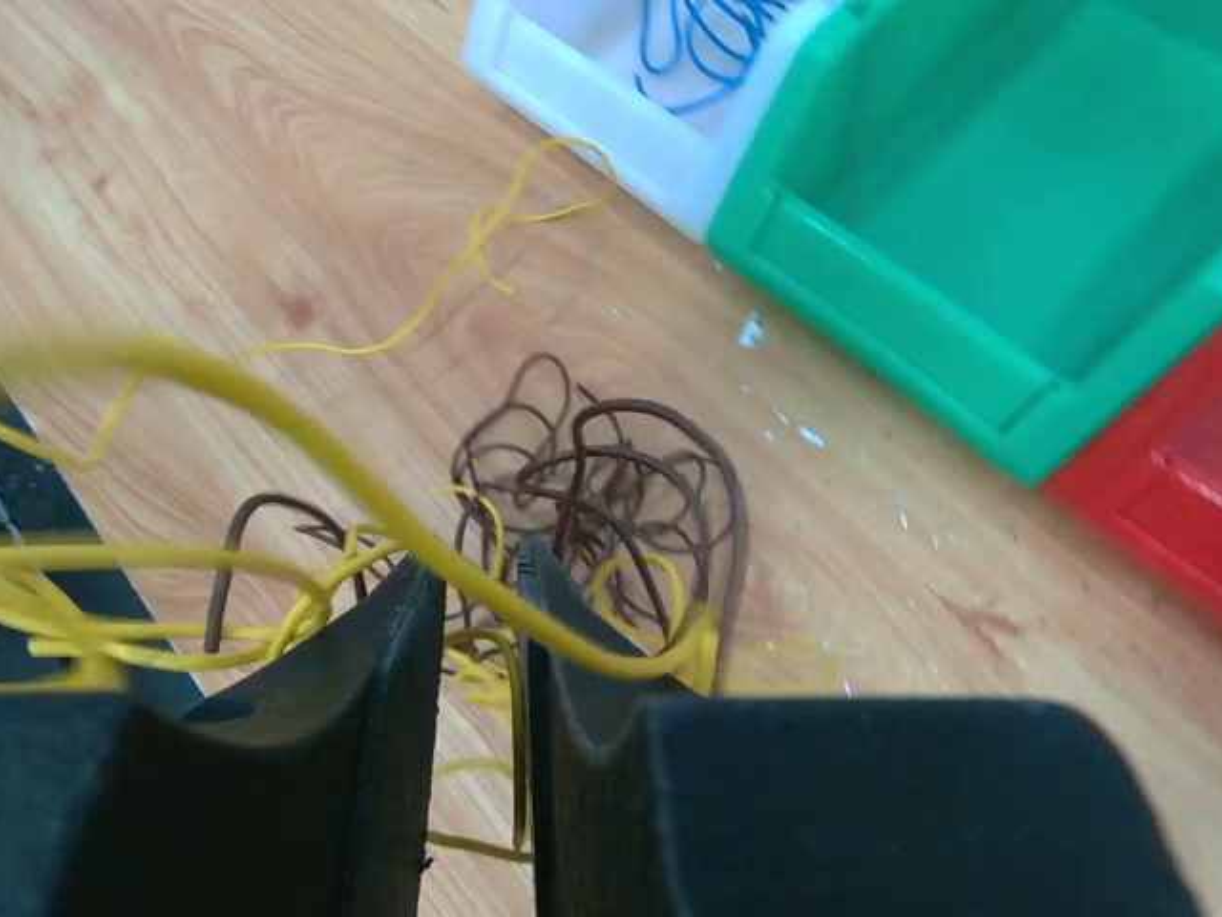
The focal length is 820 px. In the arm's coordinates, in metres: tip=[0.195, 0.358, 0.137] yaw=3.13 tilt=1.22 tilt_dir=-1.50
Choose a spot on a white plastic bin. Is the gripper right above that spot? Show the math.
White plastic bin: at (550, 48)
Going straight down, the gripper lands at: (581, 644)
Offset right in the picture ≈ 0.001 m
Offset up in the picture ≈ 0.195 m
Picture right, in the arm's axes = (cos(yaw), sin(yaw)) = (cos(3.13), sin(3.13)) = (-1.000, 0.012)
Picture up, in the arm's axes = (-sin(yaw), cos(yaw)) = (-0.012, -1.000)
Move = offset right * picture right + offset up * picture up = 0.001 * (-1.000, 0.012) + 0.195 * (-0.012, -1.000) = (-0.003, -0.195) m
Goal = tip + move = (0.195, 0.358) + (-0.003, -0.195) = (0.192, 0.163) m
Distance to move = sqrt((-0.003)^2 + (-0.195)^2) = 0.195 m
Lined up (within 0.02 m)? 0.195 >= 0.02, so no
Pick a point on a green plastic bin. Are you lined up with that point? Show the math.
Green plastic bin: at (1033, 182)
Going straight down, the gripper lands at: (581, 644)
Offset right in the picture ≈ 0.158 m
Offset up in the picture ≈ 0.149 m
Picture right, in the arm's axes = (cos(yaw), sin(yaw)) = (cos(3.13), sin(3.13)) = (-1.000, 0.012)
Picture up, in the arm's axes = (-sin(yaw), cos(yaw)) = (-0.012, -1.000)
Move = offset right * picture right + offset up * picture up = 0.158 * (-1.000, 0.012) + 0.149 * (-0.012, -1.000) = (-0.160, -0.147) m
Goal = tip + move = (0.195, 0.358) + (-0.160, -0.147) = (0.035, 0.211) m
Distance to move = sqrt((-0.160)^2 + (-0.147)^2) = 0.217 m
Lined up (within 0.02 m)? 0.217 >= 0.02, so no
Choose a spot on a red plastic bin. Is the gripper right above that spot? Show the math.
Red plastic bin: at (1201, 482)
Going straight down, the gripper lands at: (581, 644)
Offset right in the picture ≈ 0.160 m
Offset up in the picture ≈ 0.030 m
Picture right, in the arm's axes = (cos(yaw), sin(yaw)) = (cos(3.13), sin(3.13)) = (-1.000, 0.012)
Picture up, in the arm's axes = (-sin(yaw), cos(yaw)) = (-0.012, -1.000)
Move = offset right * picture right + offset up * picture up = 0.160 * (-1.000, 0.012) + 0.030 * (-0.012, -1.000) = (-0.160, -0.028) m
Goal = tip + move = (0.195, 0.358) + (-0.160, -0.028) = (0.035, 0.330) m
Distance to move = sqrt((-0.160)^2 + (-0.028)^2) = 0.162 m
Lined up (within 0.02 m)? 0.162 >= 0.02, so no
